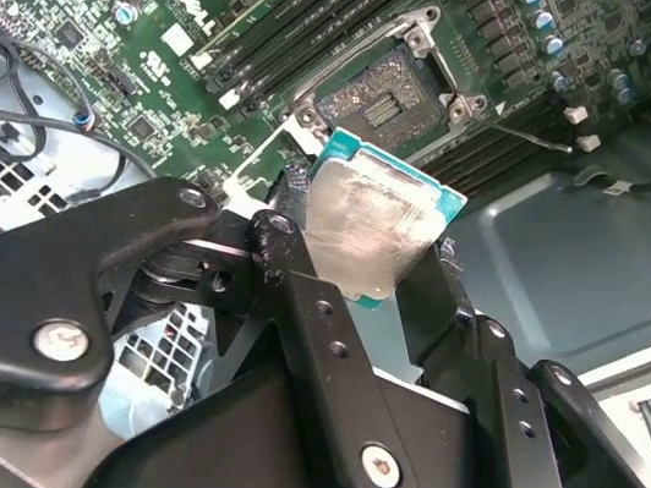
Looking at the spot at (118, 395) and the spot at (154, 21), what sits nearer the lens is the spot at (154, 21).
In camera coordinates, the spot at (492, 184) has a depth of 30.0 centimeters.
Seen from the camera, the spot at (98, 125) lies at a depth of 28.8 centimeters.
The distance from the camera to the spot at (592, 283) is 22.7 centimeters.
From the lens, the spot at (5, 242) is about 7.0 centimeters away.
